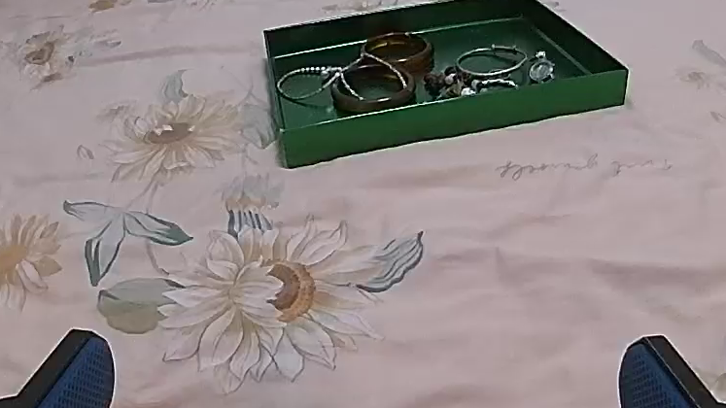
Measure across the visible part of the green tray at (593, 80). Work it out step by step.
True span: about 31.2 cm
Opposite edges: (271, 100), (591, 39)
Span in pixels = sqrt((591 - 271)^2 + (100 - 39)^2) = 326 px
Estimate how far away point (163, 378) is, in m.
0.28
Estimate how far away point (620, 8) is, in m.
0.69
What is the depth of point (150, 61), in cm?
64.3
